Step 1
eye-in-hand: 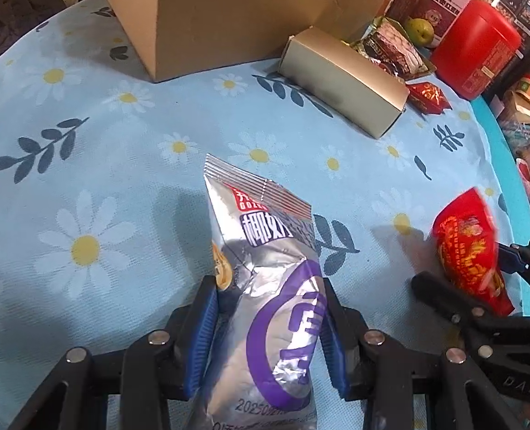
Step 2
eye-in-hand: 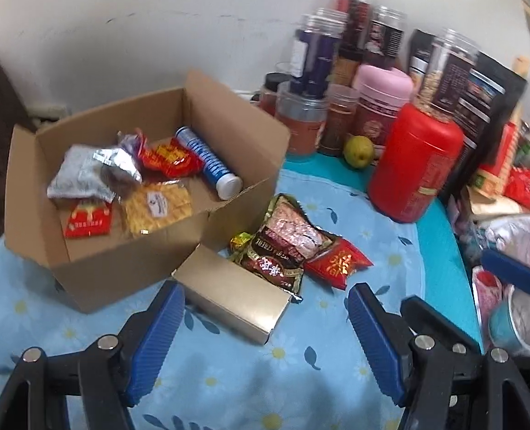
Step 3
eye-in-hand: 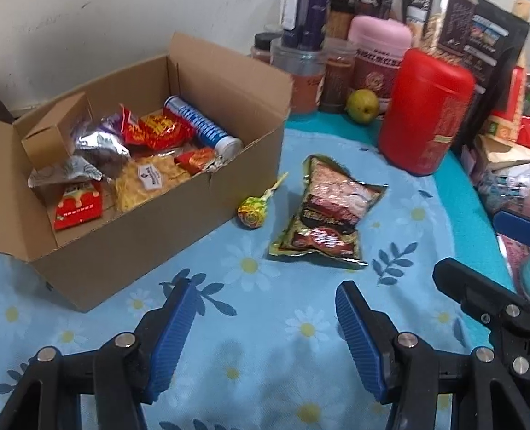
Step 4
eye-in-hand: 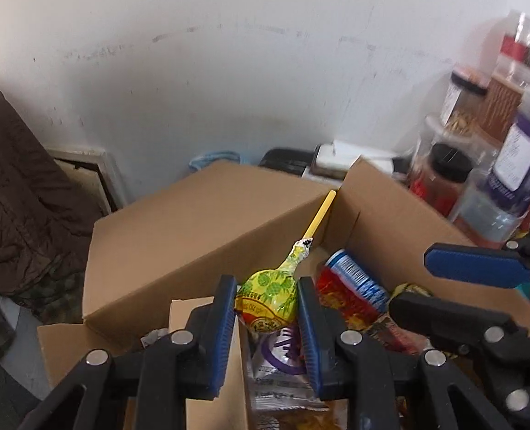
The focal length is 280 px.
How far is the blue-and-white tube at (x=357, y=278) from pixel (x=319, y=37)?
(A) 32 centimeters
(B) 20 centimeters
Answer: (A) 32 centimeters
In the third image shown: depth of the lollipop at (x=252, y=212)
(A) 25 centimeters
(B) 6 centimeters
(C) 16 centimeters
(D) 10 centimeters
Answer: (A) 25 centimeters
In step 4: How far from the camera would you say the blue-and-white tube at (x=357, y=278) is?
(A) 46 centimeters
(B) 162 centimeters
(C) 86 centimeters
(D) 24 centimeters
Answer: (D) 24 centimeters
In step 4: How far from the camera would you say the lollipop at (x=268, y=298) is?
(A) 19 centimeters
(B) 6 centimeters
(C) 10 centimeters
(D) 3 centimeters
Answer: (C) 10 centimeters
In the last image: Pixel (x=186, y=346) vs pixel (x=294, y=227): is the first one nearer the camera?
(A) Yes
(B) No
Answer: (A) Yes
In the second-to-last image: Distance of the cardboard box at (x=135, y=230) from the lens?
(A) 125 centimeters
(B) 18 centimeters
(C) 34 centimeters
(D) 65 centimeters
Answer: (B) 18 centimeters
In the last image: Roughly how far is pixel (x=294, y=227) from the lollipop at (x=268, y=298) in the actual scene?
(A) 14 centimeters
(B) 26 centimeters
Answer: (A) 14 centimeters
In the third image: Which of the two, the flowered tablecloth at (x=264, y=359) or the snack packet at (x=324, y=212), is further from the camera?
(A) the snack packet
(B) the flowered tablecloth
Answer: (A) the snack packet
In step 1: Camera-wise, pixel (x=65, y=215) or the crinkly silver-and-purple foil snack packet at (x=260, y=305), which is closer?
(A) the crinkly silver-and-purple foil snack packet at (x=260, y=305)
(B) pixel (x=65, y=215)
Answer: (A) the crinkly silver-and-purple foil snack packet at (x=260, y=305)
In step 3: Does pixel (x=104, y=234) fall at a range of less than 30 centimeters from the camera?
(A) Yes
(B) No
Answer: (A) Yes
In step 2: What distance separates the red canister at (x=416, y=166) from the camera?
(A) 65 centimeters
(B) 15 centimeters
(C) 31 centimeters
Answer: (C) 31 centimeters
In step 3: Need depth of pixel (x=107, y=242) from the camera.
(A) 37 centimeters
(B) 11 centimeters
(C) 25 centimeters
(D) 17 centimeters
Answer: (D) 17 centimeters
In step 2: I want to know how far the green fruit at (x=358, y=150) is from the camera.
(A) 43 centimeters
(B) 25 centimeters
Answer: (A) 43 centimeters
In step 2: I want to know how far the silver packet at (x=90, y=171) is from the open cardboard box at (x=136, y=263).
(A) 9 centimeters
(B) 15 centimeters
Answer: (B) 15 centimeters
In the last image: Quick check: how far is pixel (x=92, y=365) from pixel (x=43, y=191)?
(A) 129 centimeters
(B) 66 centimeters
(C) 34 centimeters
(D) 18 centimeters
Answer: (B) 66 centimeters
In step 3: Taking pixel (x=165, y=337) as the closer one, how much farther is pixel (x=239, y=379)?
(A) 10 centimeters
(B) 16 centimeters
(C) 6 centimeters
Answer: (A) 10 centimeters
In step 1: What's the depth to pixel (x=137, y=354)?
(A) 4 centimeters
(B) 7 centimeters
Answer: (B) 7 centimeters
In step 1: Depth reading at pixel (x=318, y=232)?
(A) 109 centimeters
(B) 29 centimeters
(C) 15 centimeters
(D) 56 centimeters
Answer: (C) 15 centimeters
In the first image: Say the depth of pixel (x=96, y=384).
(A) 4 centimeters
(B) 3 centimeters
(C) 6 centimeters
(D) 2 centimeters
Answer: (C) 6 centimeters
